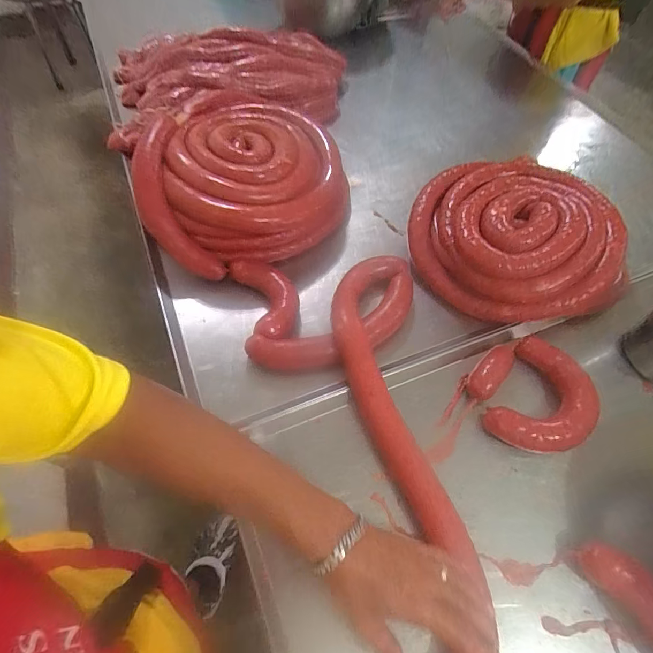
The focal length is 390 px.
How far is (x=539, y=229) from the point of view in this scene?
1.822ft

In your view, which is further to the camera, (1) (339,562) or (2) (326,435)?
(2) (326,435)

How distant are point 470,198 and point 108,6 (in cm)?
67.3

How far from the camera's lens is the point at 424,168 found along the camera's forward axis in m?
0.81

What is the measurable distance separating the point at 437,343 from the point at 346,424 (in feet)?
0.59

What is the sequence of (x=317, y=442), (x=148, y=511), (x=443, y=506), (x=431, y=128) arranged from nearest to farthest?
(x=443, y=506) < (x=317, y=442) < (x=431, y=128) < (x=148, y=511)

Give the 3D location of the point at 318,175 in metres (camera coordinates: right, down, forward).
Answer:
(-0.012, -0.242, 0.633)

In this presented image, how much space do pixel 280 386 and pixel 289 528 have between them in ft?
0.73

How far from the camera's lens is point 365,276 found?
1.970 ft

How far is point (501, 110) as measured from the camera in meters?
0.85

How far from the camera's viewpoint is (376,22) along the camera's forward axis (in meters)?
1.08

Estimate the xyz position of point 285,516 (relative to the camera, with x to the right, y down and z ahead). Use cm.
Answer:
(-3.4, 15.4, 32.0)

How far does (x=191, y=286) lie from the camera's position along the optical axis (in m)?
0.61

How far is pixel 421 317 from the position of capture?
596mm

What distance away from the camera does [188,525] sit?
1.10 m

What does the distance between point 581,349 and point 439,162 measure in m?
0.47

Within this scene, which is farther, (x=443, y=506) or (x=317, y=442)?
(x=317, y=442)

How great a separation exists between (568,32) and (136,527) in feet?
5.57

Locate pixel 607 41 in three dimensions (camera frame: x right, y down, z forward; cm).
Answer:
(69.4, -70.4, 97.5)

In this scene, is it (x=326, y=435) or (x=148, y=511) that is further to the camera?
(x=148, y=511)

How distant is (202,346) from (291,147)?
347 millimetres

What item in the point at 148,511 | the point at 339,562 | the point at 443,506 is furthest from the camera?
the point at 148,511

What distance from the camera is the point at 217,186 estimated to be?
1.868ft
